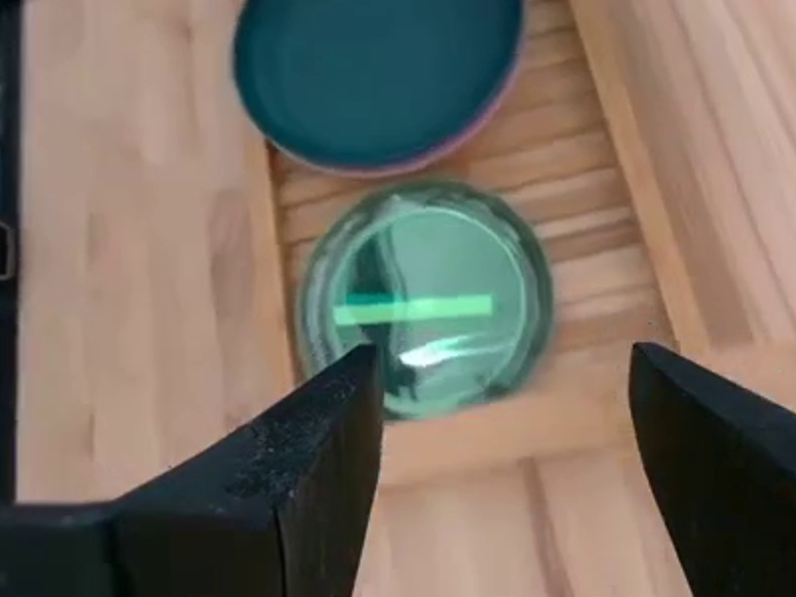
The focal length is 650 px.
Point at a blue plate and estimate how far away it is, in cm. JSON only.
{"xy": [381, 26], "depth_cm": 43.8}
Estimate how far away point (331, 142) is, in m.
0.414
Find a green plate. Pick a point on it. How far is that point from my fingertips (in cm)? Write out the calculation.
Where the fingertips would meet: pixel (515, 365), depth ~ 10.9 cm
Green plate: pixel (428, 273), depth ~ 40.3 cm
Forward = object depth - fingertip depth = 40.3 - 10.9 = 29.4 cm
Right of the fingertips ~ -2.5 cm
Down from the fingertips ~ -0.7 cm
Total distance = sqrt(forward**2 + right**2 + down**2) = sqrt(29.4**2 + (-2.5)**2 + (-0.7)**2) = 29.5 cm
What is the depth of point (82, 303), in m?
0.445
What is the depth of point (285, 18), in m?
0.448
